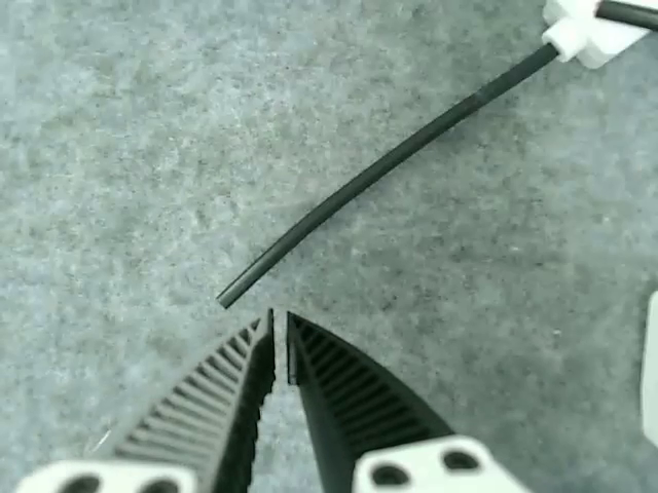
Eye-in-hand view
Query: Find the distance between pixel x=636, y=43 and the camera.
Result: 154mm.
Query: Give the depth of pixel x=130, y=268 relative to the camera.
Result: 151mm.
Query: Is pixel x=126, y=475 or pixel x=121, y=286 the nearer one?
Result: Pixel x=126, y=475.
